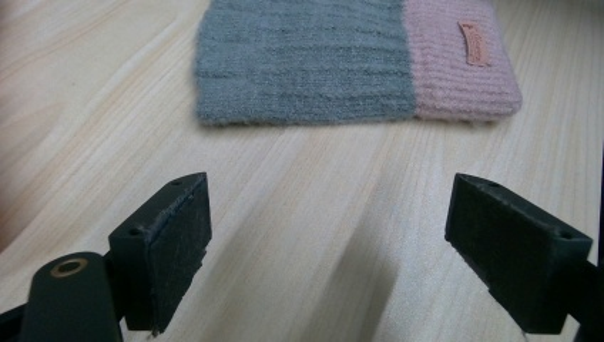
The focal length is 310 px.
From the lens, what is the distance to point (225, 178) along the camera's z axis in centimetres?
12.8

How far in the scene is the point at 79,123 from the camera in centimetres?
13.1

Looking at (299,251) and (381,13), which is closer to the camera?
(299,251)

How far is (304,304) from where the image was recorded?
4.38 inches

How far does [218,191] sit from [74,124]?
0.228ft

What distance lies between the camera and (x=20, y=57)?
14.2 cm

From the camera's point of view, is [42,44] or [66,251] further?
[42,44]

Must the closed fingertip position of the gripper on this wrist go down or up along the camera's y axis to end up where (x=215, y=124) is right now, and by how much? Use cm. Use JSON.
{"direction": "up", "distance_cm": 2.7}

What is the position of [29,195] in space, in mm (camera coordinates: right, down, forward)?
(-103, 10, 116)

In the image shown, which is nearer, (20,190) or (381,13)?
(20,190)

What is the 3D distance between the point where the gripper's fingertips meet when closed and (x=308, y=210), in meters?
0.019

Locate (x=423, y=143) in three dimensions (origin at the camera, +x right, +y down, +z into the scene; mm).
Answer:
(59, -13, 147)

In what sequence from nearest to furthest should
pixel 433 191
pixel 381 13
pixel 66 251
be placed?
pixel 66 251, pixel 433 191, pixel 381 13

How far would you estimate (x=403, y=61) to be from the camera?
146 mm

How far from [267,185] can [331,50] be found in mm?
72

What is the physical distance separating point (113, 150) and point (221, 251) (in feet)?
0.207

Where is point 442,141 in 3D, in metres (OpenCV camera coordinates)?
(0.069, -0.014, 0.149)

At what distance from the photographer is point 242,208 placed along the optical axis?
0.406 ft

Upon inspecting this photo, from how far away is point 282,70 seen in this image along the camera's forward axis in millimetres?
143

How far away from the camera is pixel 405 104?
0.474 feet

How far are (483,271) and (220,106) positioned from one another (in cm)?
11.3

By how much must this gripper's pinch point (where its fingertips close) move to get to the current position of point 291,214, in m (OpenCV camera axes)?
(-0.014, 0.011, 0.012)

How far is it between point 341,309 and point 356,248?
23 mm

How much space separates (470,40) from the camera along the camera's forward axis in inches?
6.07

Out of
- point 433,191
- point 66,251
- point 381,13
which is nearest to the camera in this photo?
point 66,251

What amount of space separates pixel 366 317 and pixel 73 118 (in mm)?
145

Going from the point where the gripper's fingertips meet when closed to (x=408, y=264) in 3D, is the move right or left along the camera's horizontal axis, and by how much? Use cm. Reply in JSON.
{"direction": "right", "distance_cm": 3.2}
